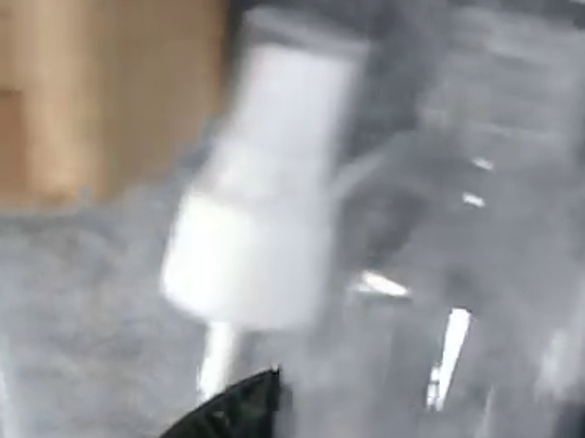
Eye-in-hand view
> What is the direct line distance between the spot at 25,229 and the spot at 321,117 (mm)? Just the number.
57
> How far apart, point to point, are the spot at 244,91 and the spot at 271,316 (mm)? Just the number.
33
> Of the spot at 25,229 and the spot at 244,91, which sits deeper in the scene?
spot at 25,229
> How far away from the viewer does the spot at 321,117 sit (mm)? Just the number.
110
> From this vantage point, how far off is the spot at 273,139 (mm)? Just the number.
109
> Looking at this photo, what's the depth of the spot at 271,316 (mm)? Just the number.
114
